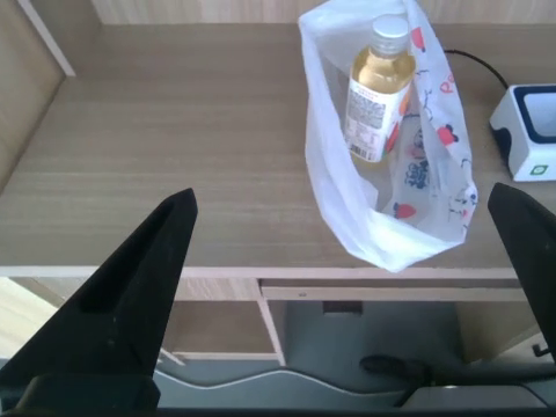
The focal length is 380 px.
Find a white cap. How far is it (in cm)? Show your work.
Pixel: (389, 42)
Opposite edges: (372, 35), (408, 35)
Apparent size = 408 - 372 = 36 px
Real size ≈ 3.4 cm
Depth = focal length × real size / apparent size = 380 × 3.4 / 36 = 35.9 cm
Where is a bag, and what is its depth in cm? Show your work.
Pixel: (423, 196)
Opposite edges: (306, 147), (462, 116)
Apparent size = √((462 - 306)² + (147 - 116)²) = 159 px
Real size ≈ 19.5 cm
Depth = focal length × real size / apparent size = 380 × 19.5 / 159 = 46.6 cm
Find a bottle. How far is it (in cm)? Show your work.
Pixel: (381, 73)
Opposite edges: (349, 85), (409, 96)
Apparent size = √((409 - 349)² + (96 - 85)²) = 61 px
Real size ≈ 6.6 cm
Depth = focal length × real size / apparent size = 380 × 6.6 / 61 = 41.1 cm
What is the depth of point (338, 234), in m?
0.394
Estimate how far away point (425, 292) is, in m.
0.524
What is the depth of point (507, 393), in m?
1.000
